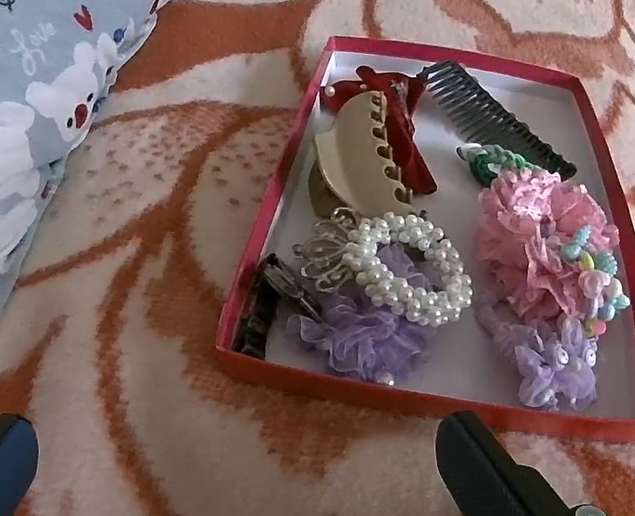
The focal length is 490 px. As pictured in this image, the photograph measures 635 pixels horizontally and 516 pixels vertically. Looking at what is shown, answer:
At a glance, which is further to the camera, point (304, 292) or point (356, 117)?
point (356, 117)

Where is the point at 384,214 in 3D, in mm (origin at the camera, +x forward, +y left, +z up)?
(267, -37, 24)

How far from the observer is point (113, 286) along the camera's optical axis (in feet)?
0.876

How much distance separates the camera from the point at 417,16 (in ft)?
1.442

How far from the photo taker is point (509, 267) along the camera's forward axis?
252 mm

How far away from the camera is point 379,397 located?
0.714 feet

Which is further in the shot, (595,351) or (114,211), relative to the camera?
(114,211)

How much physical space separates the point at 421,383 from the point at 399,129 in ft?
0.530

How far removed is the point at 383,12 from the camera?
0.442 m

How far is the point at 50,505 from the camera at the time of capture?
0.628 ft

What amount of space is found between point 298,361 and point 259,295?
3.9 centimetres

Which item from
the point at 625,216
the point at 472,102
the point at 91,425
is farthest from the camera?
the point at 472,102

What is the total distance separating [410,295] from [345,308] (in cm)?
3.1

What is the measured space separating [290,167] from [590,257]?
0.601ft

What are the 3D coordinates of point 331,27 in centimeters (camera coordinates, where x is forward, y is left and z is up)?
(43.1, -2.0, 21.8)

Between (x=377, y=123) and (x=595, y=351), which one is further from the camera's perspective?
(x=377, y=123)

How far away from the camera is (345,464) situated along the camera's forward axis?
0.208 m

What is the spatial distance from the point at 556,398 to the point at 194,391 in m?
0.177

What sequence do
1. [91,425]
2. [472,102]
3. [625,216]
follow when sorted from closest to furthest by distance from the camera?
[91,425] < [625,216] < [472,102]

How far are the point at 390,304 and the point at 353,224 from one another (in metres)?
0.054

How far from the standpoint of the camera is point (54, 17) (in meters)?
0.273

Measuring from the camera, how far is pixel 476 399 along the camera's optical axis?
22.6cm

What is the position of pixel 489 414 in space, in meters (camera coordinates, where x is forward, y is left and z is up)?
(0.213, -0.082, -0.071)
